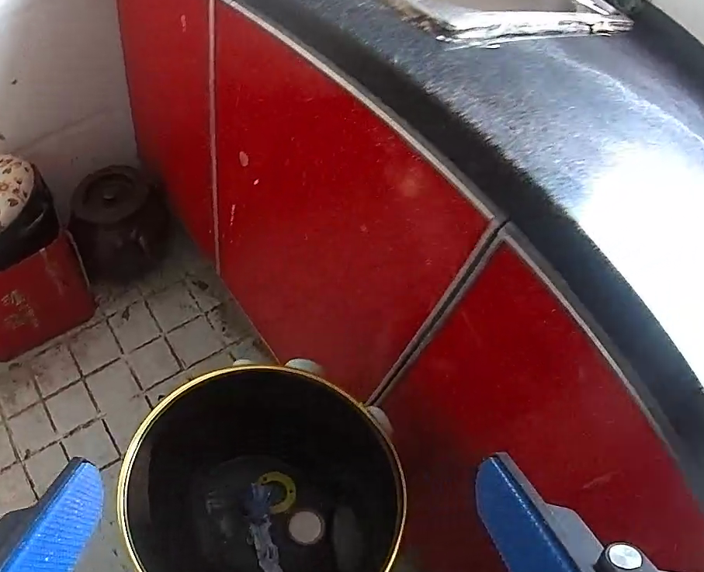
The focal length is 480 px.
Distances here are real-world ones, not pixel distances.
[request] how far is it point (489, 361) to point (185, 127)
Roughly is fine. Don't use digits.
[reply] Twenty-two inches.
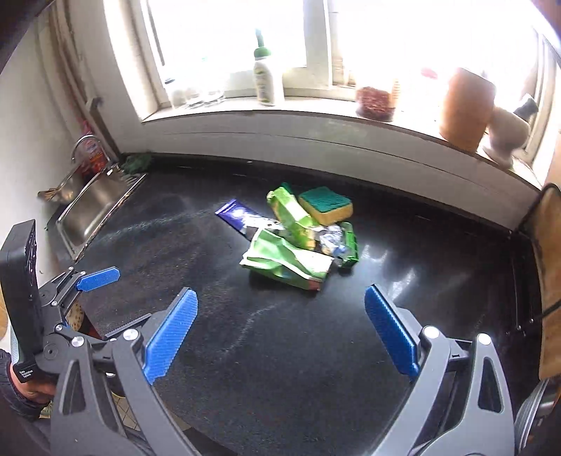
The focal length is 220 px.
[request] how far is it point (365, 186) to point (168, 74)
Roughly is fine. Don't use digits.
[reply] Twenty-three inches.
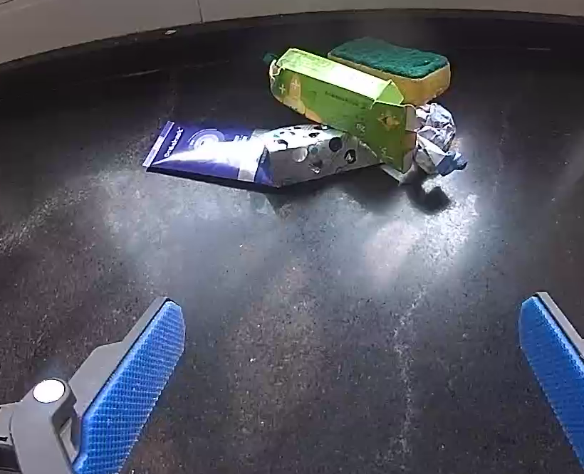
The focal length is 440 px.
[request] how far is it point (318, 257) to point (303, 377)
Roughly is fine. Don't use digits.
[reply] Three inches.
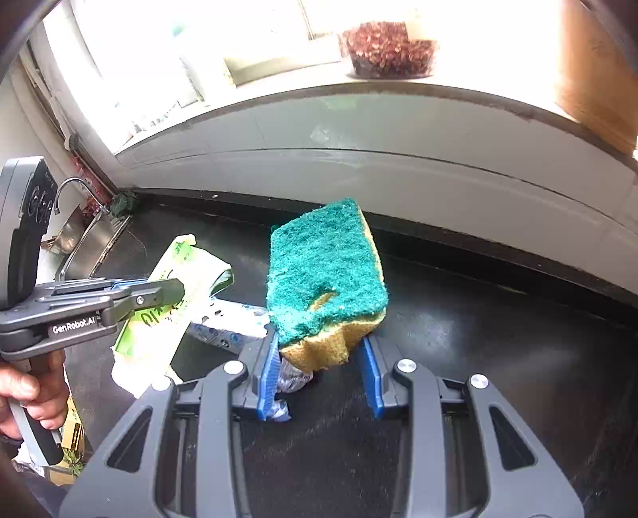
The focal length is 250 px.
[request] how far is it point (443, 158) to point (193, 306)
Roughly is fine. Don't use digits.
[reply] Eight inches.
